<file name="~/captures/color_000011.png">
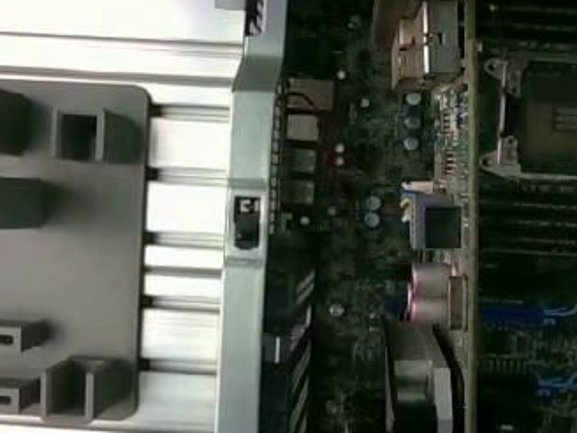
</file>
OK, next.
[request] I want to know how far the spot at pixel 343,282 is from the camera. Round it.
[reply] 0.41 m.
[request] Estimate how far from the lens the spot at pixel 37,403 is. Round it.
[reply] 0.45 m.
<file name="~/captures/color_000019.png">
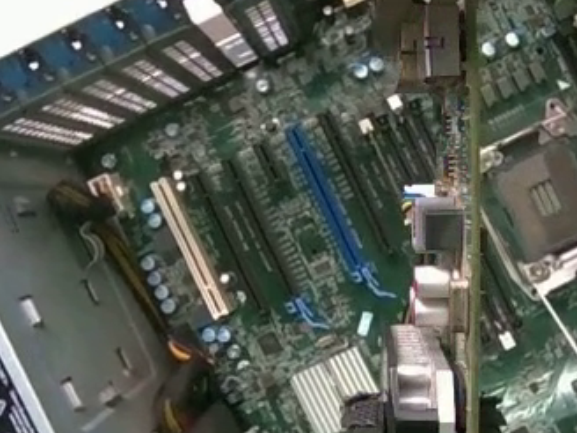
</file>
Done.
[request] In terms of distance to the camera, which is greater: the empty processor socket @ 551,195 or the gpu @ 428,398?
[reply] The empty processor socket.
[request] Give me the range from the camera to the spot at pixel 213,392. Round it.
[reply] 0.40 m.
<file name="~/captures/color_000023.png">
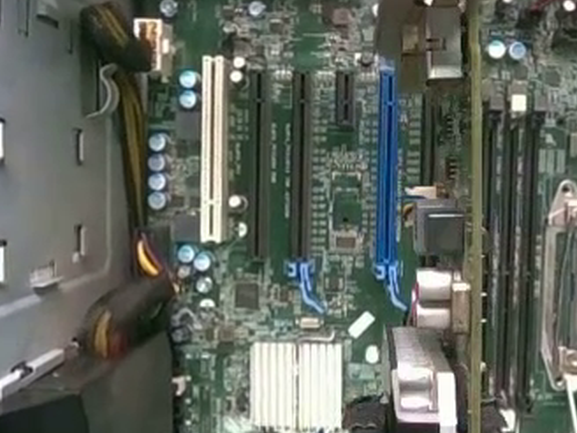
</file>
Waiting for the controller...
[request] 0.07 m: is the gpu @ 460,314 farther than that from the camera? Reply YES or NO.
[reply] YES.
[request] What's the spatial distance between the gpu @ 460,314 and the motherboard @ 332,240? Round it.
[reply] 0.20 m.
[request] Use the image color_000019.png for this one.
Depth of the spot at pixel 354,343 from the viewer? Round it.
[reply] 0.40 m.
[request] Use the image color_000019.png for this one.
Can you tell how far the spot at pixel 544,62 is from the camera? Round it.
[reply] 0.39 m.
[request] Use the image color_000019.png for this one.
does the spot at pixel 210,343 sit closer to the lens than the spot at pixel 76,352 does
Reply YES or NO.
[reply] NO.
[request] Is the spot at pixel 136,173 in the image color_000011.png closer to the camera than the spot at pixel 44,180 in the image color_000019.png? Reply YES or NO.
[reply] NO.
